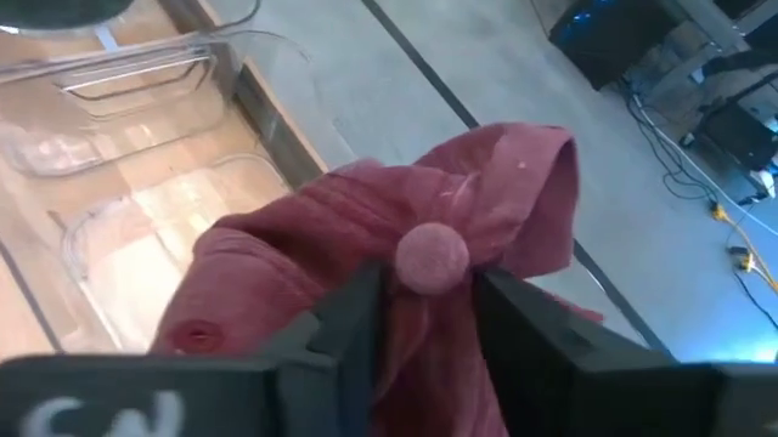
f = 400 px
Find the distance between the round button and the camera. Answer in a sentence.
The depth is 9.5 cm.
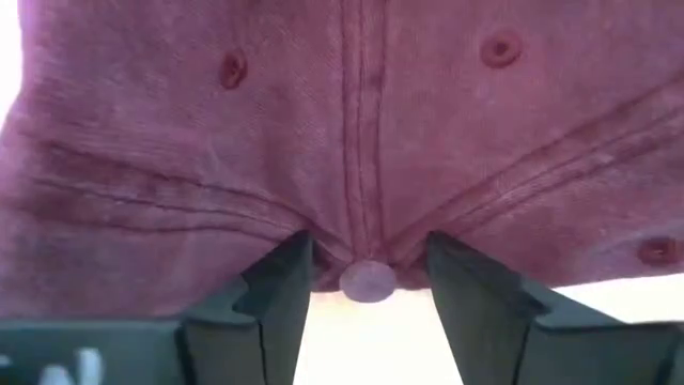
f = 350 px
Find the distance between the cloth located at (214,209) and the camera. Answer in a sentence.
The depth is 10.9 cm.
